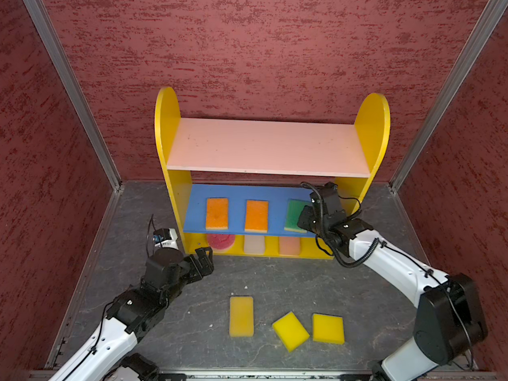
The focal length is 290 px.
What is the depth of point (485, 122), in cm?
82.1
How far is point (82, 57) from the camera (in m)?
0.884
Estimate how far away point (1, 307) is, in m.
0.678
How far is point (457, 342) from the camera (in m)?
0.453
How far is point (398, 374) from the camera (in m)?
0.620
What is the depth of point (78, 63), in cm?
89.9
